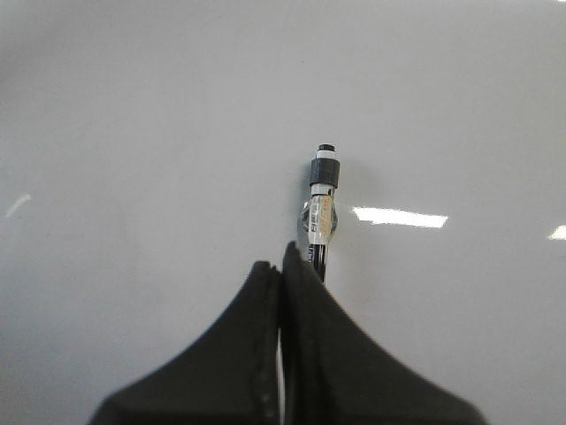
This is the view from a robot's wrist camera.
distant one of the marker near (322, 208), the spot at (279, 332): The marker near (322, 208).
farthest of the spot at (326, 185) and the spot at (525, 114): The spot at (525, 114).
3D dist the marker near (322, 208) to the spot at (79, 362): 22.4 centimeters.
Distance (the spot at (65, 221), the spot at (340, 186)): 23.0 centimeters.
